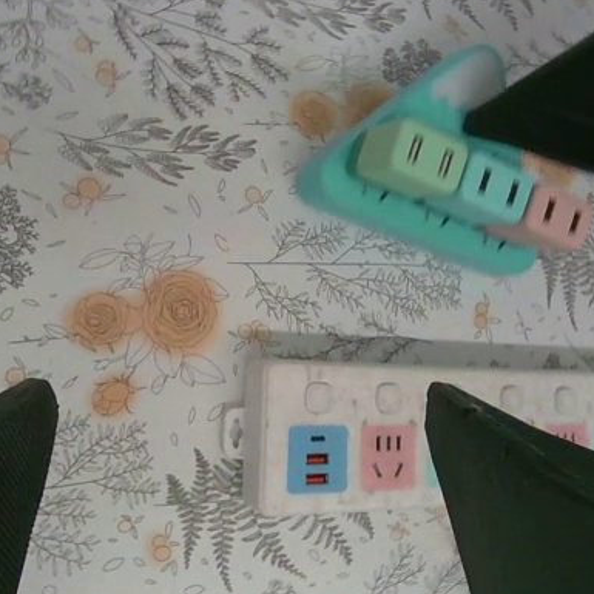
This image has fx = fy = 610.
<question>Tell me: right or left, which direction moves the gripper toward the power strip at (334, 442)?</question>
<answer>right</answer>
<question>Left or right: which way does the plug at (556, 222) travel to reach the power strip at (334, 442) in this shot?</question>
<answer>left</answer>
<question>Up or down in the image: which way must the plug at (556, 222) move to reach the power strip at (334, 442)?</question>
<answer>down</answer>
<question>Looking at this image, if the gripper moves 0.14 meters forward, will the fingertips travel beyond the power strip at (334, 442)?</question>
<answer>Yes</answer>
